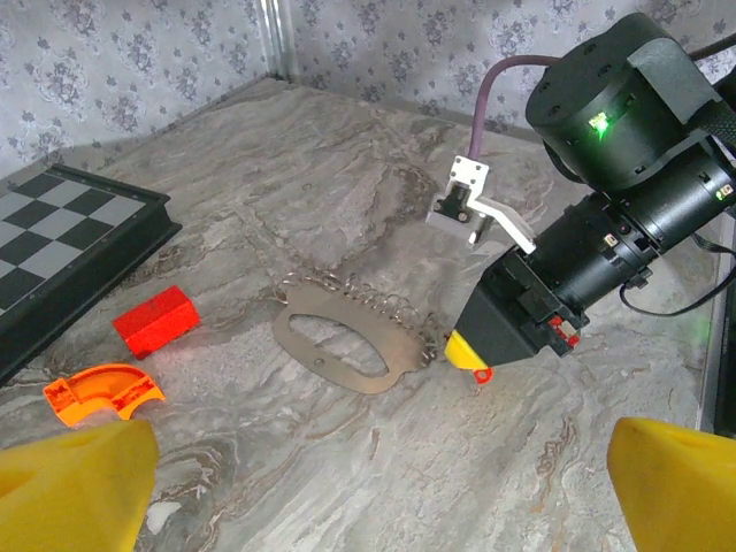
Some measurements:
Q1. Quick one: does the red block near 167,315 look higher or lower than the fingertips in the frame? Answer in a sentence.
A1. The red block near 167,315 is higher in the frame.

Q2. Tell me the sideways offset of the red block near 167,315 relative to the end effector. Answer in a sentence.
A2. With respect to the gripper tips, the lateral displacement of the red block near 167,315 is 0.178 meters left.

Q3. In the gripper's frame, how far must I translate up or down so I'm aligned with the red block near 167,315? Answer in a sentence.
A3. The up/down offset of the red block near 167,315 from the tool axis, in the gripper's own frame, is 0.121 meters down.

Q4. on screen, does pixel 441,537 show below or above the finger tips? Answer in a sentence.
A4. Pixel 441,537 appears below the finger tips in the photo.

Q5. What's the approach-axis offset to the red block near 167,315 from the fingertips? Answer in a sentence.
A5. Measured along the approach axis, the fingertips are short of the red block near 167,315 by 0.256 meters.

